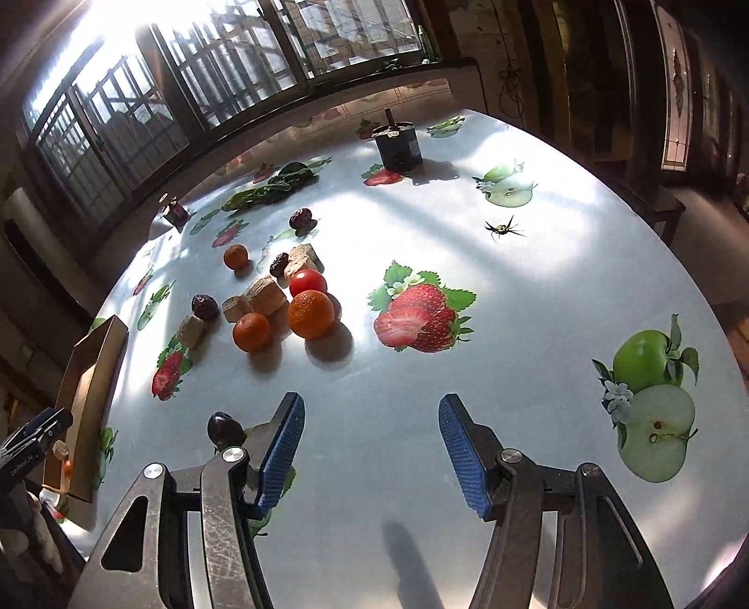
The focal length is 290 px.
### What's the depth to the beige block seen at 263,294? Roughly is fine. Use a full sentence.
Measured from the camera, the beige block seen at 263,294 is 23 cm away.

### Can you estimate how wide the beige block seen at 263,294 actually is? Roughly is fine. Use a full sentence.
A grasp on the beige block seen at 263,294 requires a jaw opening of about 3 cm.

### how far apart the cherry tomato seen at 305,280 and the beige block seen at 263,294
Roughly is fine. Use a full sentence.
The vector from the cherry tomato seen at 305,280 to the beige block seen at 263,294 has a length of 4 cm.

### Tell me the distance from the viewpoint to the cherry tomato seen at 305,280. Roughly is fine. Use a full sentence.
In this image, the depth of the cherry tomato seen at 305,280 is roughly 22 cm.

